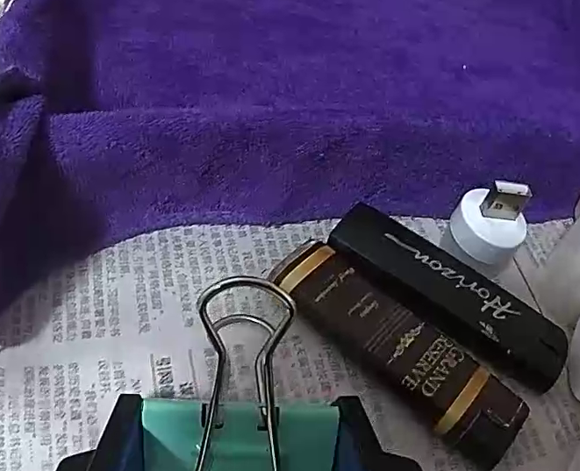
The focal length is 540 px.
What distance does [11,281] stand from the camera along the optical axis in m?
0.126

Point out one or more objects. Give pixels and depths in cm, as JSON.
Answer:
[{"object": "white USB plug", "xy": [489, 222], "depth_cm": 15.3}, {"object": "teal binder clip", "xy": [234, 467], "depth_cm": 10.1}]

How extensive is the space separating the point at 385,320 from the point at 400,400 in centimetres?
2.1

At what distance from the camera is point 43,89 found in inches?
5.57

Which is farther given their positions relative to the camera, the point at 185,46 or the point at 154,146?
the point at 185,46

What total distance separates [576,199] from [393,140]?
0.295 ft

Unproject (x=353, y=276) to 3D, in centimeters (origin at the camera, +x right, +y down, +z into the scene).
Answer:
(1.7, 1.1, 14.7)

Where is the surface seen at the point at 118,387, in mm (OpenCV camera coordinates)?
(-42, 38, 125)

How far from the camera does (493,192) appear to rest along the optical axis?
149 millimetres

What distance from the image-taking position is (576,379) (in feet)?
0.466

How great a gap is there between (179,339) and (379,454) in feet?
0.214

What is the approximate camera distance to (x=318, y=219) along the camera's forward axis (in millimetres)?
170

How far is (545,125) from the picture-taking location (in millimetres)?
164

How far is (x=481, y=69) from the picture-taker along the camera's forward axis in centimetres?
25.0

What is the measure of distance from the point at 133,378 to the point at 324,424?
51 mm

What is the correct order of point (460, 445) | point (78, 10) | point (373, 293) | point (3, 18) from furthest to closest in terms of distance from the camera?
point (78, 10) > point (3, 18) > point (373, 293) > point (460, 445)

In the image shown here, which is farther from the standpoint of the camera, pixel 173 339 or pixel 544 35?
pixel 544 35

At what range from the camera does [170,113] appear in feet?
0.448
